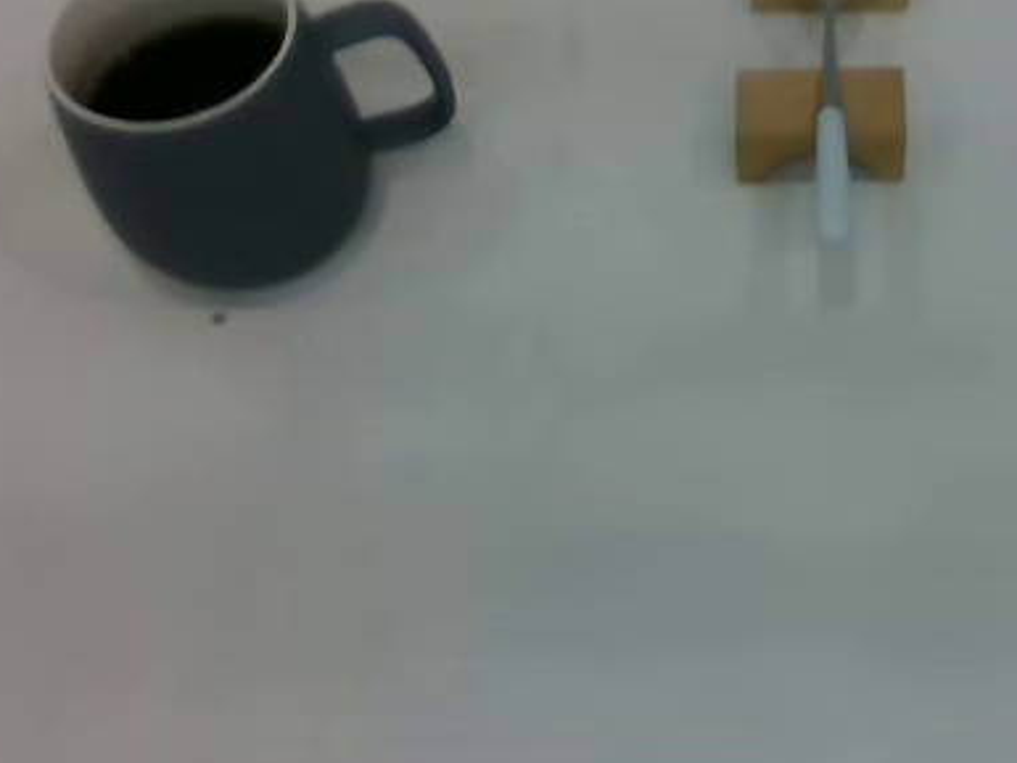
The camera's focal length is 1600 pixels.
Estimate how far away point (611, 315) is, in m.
0.562
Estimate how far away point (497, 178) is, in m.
0.591
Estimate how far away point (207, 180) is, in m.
0.514
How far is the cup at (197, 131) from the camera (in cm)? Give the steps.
True size ≈ 10.0 cm
Edge pixels: (114, 229), (305, 7)
Size in the image = √((305 − 114)² + (229 − 7)²) = 293 px
Distance from the camera = focal length × true size / size in the image = 1600 × 10.0 / 293 = 54.6 cm
